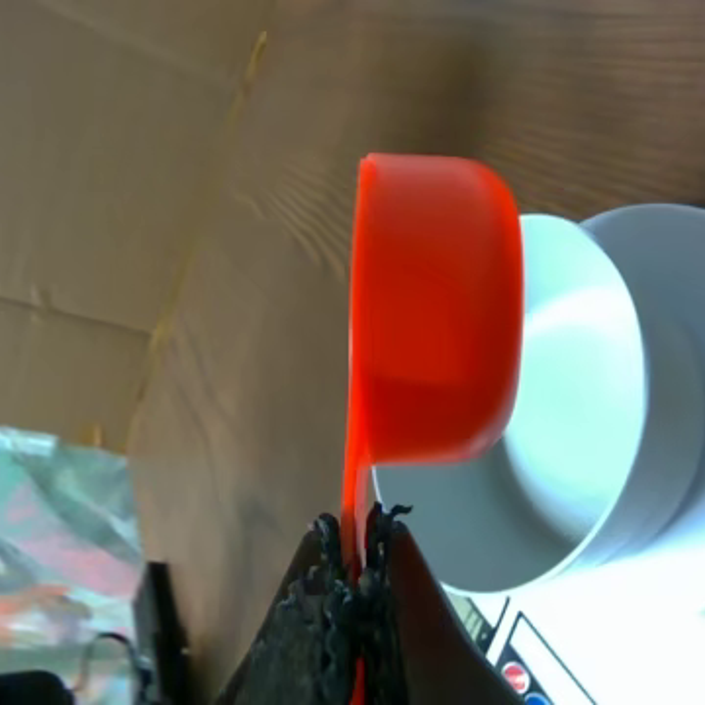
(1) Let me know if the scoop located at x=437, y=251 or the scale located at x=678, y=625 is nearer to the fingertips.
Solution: The scoop
